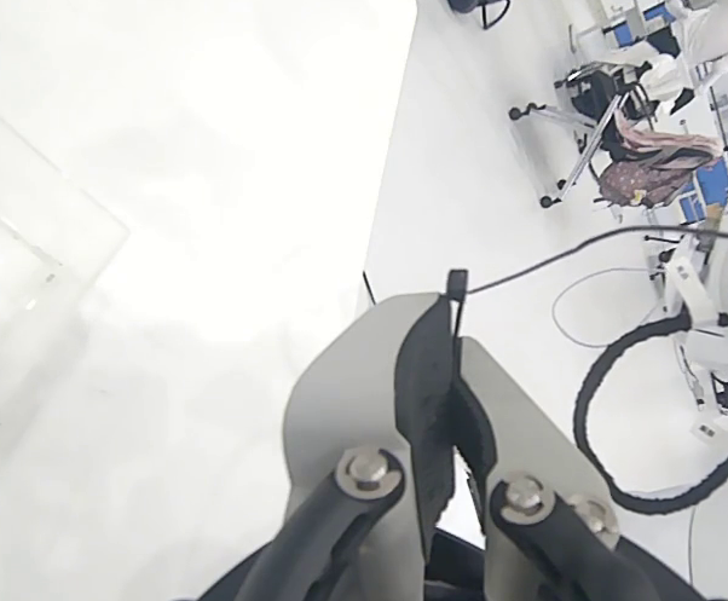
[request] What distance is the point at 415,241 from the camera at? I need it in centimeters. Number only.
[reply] 199.9
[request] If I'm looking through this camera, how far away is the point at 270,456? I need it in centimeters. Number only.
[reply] 30.8
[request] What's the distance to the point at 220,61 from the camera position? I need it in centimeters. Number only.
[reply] 36.8
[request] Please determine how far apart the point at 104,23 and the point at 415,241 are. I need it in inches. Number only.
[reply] 67.7
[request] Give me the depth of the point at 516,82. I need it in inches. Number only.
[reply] 127.8
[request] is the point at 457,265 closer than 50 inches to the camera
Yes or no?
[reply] No.
